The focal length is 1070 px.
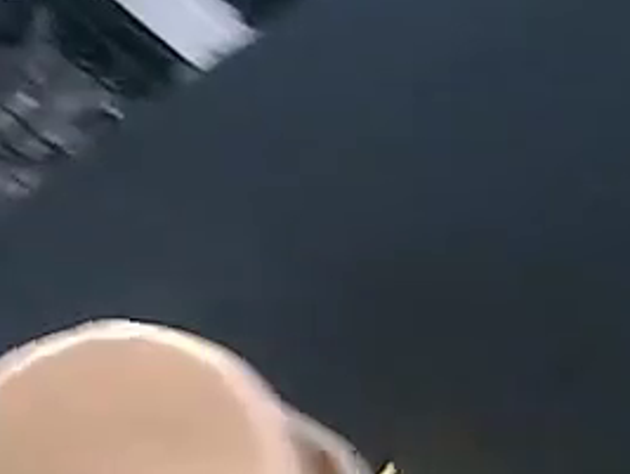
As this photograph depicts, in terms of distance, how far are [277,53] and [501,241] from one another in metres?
0.133

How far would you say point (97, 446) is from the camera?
0.232 metres

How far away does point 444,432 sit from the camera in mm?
373

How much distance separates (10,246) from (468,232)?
18.3 cm

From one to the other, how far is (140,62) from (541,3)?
844 millimetres

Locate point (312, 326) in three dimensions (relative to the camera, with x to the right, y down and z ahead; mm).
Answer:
(-1, 33, 399)

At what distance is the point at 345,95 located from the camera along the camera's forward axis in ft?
1.500

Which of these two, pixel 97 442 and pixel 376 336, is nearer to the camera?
pixel 97 442

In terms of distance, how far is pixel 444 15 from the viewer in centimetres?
47.5

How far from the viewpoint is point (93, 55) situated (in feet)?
4.307

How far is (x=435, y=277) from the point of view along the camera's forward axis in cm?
40.6

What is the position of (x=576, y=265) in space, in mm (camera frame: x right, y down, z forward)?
(92, 11, 404)

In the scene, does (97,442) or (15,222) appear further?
(15,222)

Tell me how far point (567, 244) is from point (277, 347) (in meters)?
0.111

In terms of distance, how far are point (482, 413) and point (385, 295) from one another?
0.057 meters

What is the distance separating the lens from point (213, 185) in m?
0.439

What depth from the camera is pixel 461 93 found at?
0.451 meters

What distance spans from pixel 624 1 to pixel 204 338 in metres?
0.221

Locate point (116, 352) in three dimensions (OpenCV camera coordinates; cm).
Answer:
(-4.1, 2.4, 22.0)

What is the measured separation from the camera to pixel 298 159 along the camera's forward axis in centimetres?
44.2
